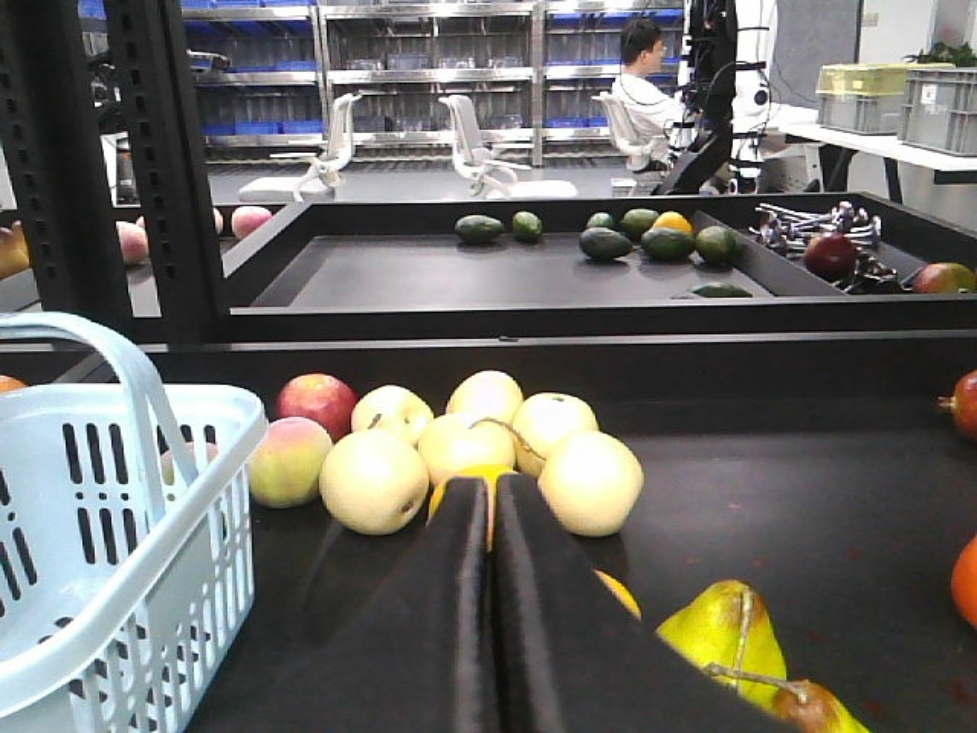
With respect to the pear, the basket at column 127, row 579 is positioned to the left in the frame.
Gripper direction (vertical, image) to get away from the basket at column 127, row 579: up.
